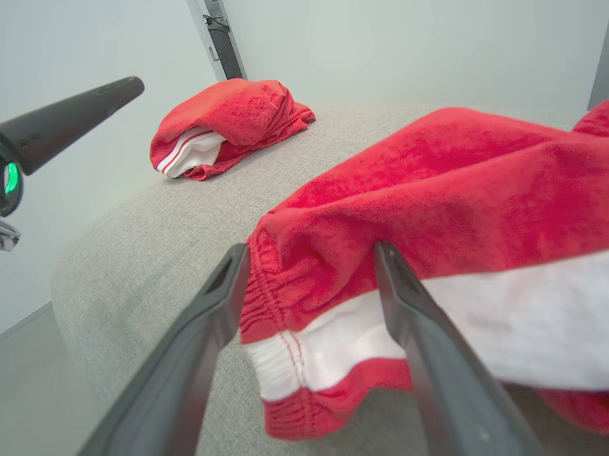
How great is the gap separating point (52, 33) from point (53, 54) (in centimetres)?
3.8

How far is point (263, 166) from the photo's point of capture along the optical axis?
368mm

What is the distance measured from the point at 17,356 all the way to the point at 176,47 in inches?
31.91

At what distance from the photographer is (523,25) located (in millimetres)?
525

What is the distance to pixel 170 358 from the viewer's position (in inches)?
2.60

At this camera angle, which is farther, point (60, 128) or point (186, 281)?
point (186, 281)

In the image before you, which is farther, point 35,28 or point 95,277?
point 35,28

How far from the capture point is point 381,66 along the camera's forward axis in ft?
2.43

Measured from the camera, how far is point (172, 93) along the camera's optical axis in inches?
31.44

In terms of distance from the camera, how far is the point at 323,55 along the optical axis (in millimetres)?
830

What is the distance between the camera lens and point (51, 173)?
69.4cm

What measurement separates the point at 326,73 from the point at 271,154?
58.1cm

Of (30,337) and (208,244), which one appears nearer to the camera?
(208,244)

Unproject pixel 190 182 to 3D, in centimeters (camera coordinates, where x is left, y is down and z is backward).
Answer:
(14.5, -5.9, -39.8)

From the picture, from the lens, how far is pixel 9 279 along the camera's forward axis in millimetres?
703

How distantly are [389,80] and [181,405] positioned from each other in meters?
0.82

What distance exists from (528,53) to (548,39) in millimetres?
34

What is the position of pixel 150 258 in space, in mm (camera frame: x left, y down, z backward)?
(147, 29, -298)

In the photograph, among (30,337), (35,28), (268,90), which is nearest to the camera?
(268,90)

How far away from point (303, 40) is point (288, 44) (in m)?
0.06

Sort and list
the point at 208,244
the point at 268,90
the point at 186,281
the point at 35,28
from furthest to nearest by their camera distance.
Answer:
the point at 35,28
the point at 268,90
the point at 208,244
the point at 186,281

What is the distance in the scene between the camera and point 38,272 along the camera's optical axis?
0.74m

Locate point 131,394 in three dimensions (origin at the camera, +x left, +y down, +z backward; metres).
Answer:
(0.033, 0.032, -0.059)
